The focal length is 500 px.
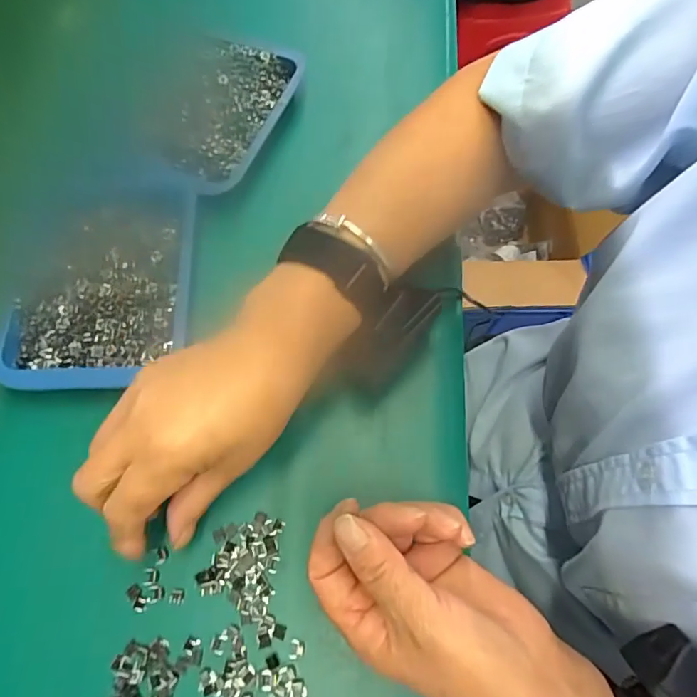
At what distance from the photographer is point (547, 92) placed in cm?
25.1

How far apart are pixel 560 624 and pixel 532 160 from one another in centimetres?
31.6

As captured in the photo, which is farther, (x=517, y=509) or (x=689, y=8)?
(x=517, y=509)

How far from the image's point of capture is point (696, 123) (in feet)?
0.712

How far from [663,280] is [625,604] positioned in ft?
0.530

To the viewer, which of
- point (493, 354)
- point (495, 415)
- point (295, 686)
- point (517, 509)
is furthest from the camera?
point (493, 354)

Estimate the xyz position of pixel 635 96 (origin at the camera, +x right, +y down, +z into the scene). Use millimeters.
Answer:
(130, -115, 231)

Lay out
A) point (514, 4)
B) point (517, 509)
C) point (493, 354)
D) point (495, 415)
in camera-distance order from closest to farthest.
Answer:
1. point (517, 509)
2. point (495, 415)
3. point (493, 354)
4. point (514, 4)

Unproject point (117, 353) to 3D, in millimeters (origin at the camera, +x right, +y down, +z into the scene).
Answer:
(-143, 3, 312)

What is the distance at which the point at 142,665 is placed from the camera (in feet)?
0.861

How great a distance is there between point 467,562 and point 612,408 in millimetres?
112

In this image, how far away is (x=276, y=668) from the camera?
264 mm

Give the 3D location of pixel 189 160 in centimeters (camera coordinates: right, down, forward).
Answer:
(-11.5, -13.5, 36.3)

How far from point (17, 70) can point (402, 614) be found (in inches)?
36.45

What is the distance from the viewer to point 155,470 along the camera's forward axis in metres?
0.226

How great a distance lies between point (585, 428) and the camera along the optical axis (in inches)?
11.61

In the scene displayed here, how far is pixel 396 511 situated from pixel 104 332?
210 mm

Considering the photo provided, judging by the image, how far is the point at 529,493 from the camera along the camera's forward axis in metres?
0.380

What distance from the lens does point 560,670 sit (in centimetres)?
22.8

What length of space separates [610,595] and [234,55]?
1.482ft

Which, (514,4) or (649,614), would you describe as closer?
(649,614)

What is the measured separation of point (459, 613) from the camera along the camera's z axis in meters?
0.222

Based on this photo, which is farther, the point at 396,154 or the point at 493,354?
the point at 493,354
